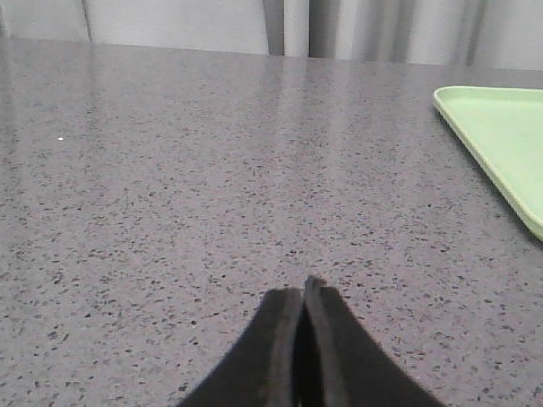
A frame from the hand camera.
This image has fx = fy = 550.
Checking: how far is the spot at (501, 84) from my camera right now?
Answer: 564 mm
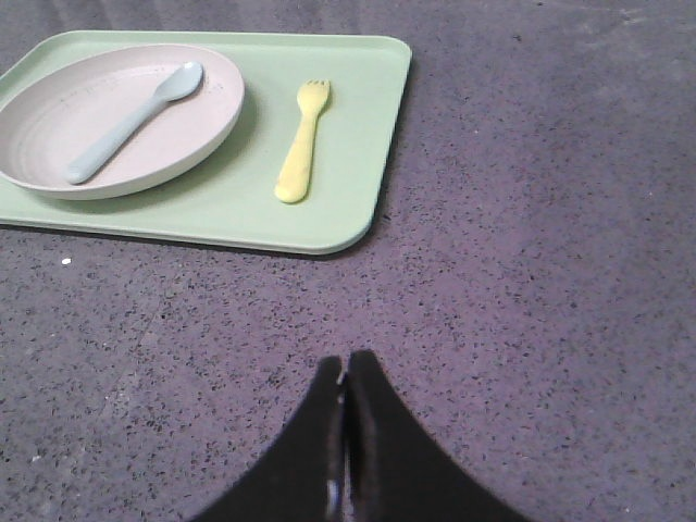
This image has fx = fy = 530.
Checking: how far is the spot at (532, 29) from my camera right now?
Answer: 515 mm
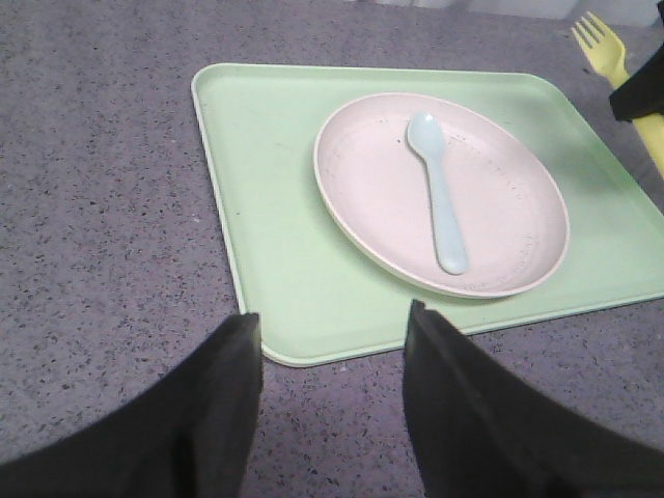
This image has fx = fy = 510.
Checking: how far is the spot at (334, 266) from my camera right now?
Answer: 340 mm
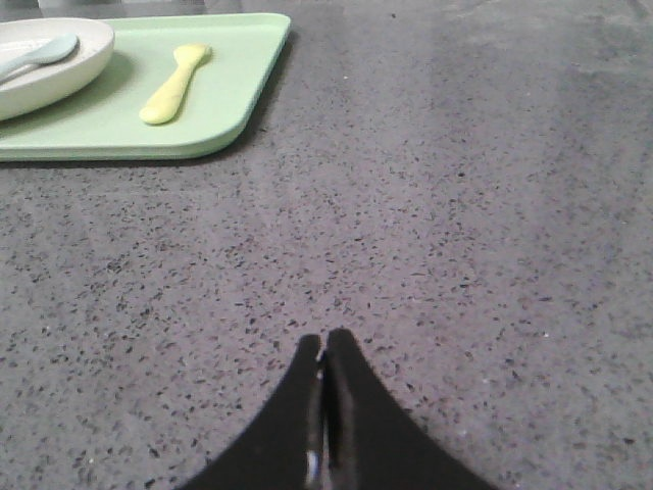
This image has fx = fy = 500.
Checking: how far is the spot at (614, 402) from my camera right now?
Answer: 149 mm
